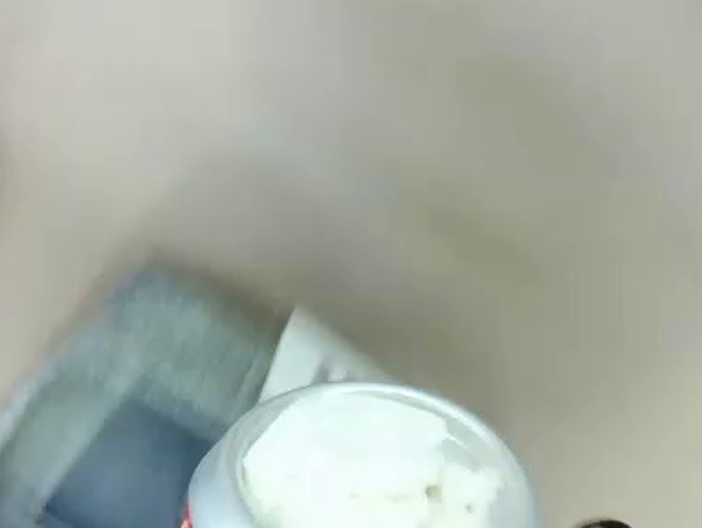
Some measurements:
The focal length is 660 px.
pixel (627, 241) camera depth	30.1 cm
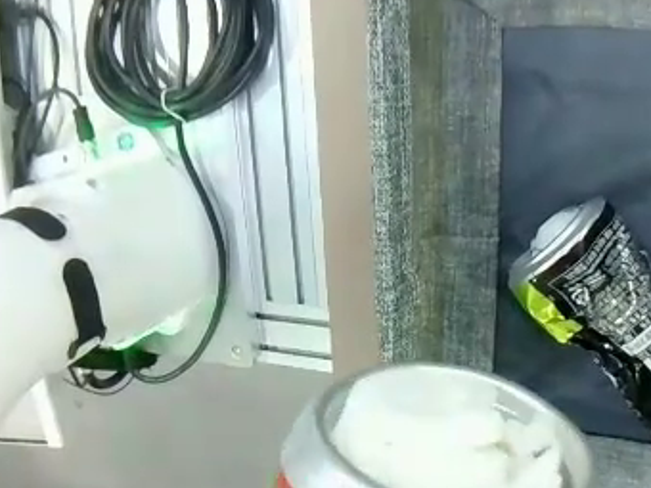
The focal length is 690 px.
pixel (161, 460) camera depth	178.7 cm
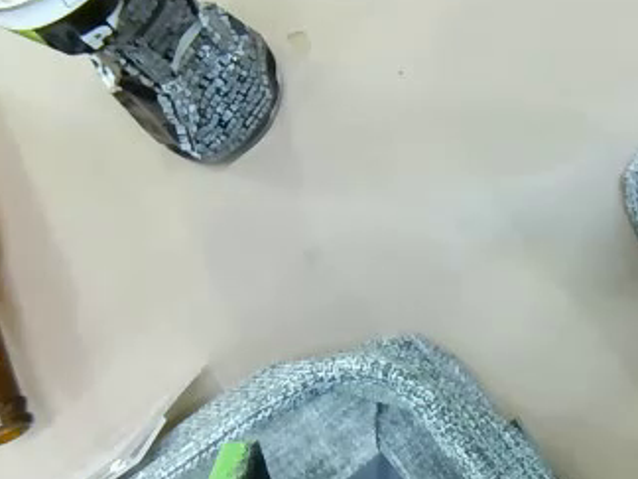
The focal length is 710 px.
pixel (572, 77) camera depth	24.0 cm
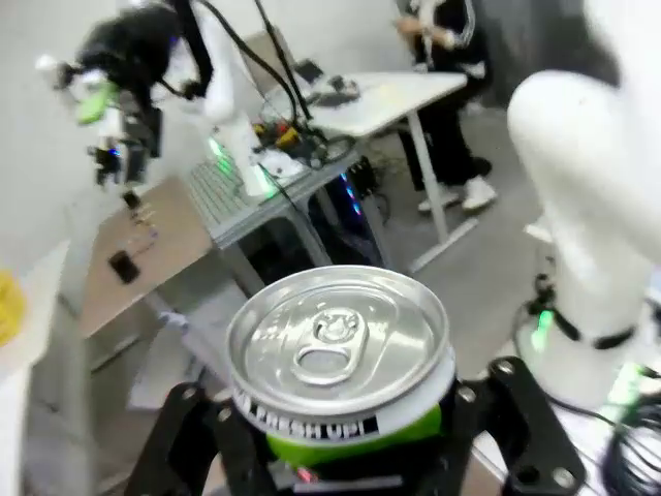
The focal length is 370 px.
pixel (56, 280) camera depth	138.9 cm
